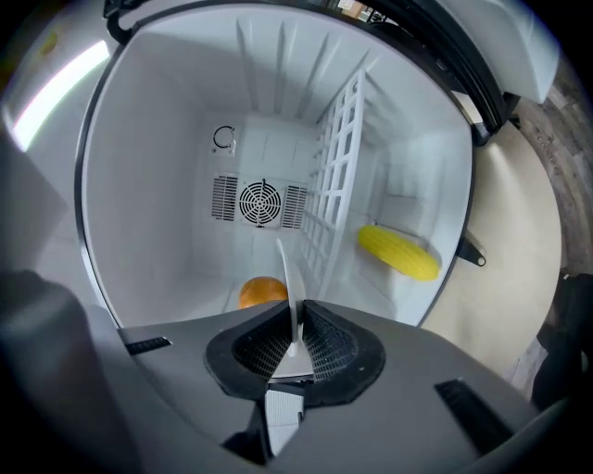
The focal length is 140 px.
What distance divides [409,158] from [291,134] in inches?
8.73

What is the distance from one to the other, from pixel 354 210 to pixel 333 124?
183 millimetres

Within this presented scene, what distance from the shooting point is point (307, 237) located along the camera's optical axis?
23.4 centimetres

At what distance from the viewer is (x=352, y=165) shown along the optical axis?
11.4 cm

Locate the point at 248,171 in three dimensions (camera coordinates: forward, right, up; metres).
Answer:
(0.238, -0.092, 0.118)

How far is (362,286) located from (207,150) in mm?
425

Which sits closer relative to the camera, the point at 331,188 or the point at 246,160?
the point at 331,188

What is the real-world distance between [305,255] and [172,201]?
230 mm

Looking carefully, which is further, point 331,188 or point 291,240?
point 291,240

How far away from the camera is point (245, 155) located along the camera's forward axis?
0.747ft

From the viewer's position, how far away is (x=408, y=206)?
0.20m

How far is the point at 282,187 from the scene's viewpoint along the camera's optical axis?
0.26 meters

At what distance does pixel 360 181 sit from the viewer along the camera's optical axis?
0.28m

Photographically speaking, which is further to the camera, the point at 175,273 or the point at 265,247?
the point at 265,247

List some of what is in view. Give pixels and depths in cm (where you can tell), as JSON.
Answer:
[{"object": "orange", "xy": [262, 292], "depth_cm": 13.9}, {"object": "wire shelf", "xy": [337, 190]}, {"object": "yellow corn cob", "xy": [398, 253], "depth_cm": 18.2}]

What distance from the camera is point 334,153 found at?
155 mm

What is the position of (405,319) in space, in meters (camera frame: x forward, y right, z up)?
(0.177, 0.179, -0.142)

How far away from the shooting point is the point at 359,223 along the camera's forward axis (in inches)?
11.95
